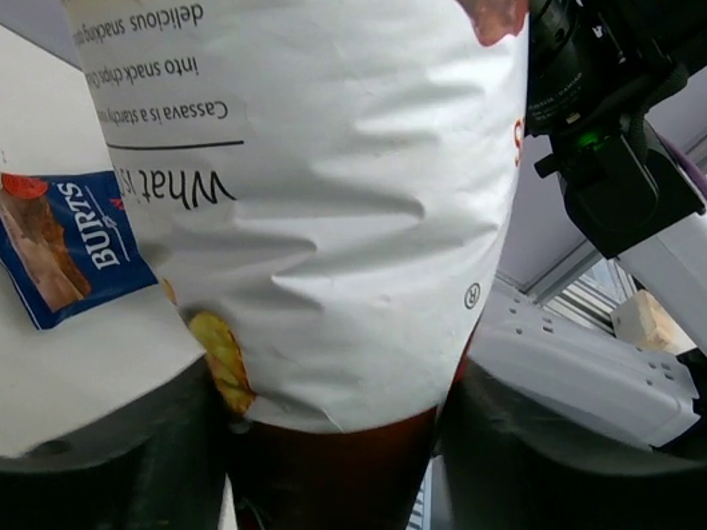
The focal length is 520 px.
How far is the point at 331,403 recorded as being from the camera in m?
0.092

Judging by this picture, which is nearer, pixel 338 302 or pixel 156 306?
pixel 338 302

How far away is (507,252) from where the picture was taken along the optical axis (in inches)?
29.51

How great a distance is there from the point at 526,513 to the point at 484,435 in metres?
0.021

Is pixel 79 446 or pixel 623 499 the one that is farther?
pixel 79 446

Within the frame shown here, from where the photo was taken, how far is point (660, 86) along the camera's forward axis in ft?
0.843

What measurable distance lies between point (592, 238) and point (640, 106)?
0.239ft

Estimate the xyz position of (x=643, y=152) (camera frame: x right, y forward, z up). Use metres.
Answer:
(0.150, 0.271, 0.058)

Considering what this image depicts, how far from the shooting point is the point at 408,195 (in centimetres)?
8.0

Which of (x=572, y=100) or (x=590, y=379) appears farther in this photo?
(x=590, y=379)

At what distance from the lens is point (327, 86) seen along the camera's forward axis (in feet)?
0.235

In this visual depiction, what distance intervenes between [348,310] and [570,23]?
0.229 metres

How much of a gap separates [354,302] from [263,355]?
0.019 m

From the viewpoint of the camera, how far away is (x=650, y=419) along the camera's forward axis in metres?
0.383

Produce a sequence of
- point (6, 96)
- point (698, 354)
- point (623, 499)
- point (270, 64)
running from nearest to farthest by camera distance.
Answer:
point (623, 499), point (270, 64), point (698, 354), point (6, 96)

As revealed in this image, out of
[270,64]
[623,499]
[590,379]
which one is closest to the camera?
[623,499]

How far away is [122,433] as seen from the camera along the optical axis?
0.080 m

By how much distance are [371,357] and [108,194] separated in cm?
41.5

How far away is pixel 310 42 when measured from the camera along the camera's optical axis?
0.069m

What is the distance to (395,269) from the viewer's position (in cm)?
8.6

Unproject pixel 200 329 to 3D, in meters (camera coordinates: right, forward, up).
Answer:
(-0.027, 0.092, -0.011)

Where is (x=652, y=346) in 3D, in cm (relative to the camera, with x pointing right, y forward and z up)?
(42.7, 73.5, -11.6)

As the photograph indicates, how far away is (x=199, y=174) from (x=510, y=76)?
0.053 metres
